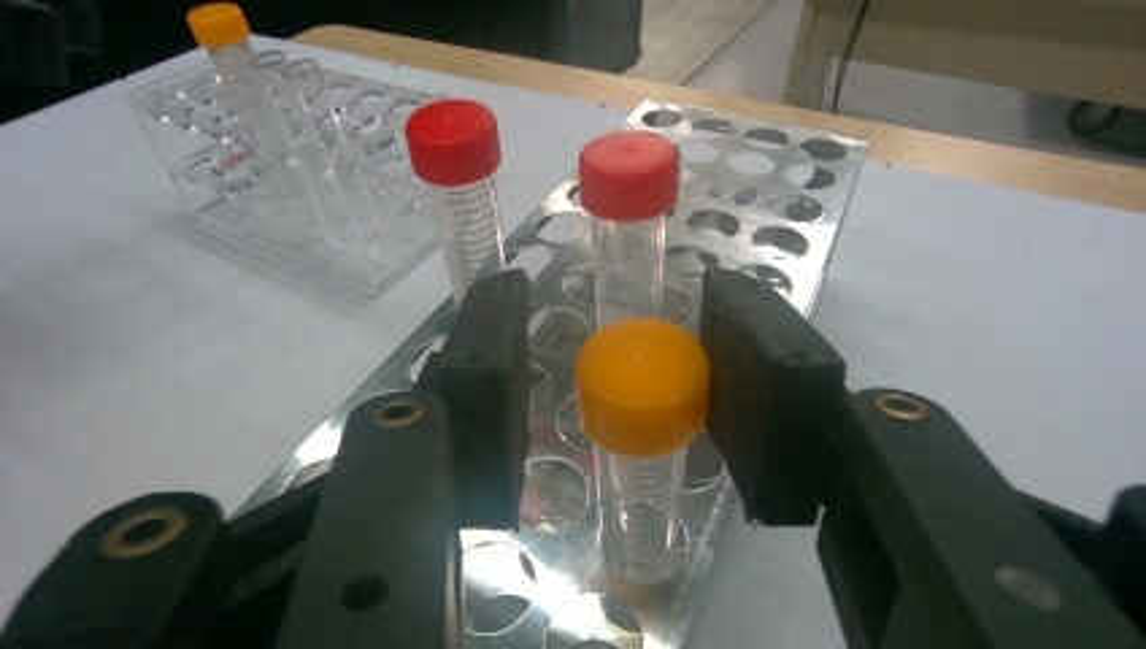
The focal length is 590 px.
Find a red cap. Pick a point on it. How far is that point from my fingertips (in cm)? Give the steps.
Where the fingertips would meet: pixel (618, 358), depth ≈ 11.2 cm
Red cap: pixel (452, 128), depth ≈ 13.1 cm
Ahead = object depth − fingertip depth = 13.1 − 11.2 = 1.9 cm
Right of the fingertips ≈ -3.6 cm
Down from the fingertips ≈ -5.0 cm
Total distance = √(ahead² + right² + down²) = √(1.9² + (-3.6)² + (-5.0)²) = 6.4 cm
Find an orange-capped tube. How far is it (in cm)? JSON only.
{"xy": [641, 361], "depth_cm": 8.1}
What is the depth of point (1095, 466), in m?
0.220
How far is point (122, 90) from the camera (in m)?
0.491
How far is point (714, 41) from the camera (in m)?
2.447
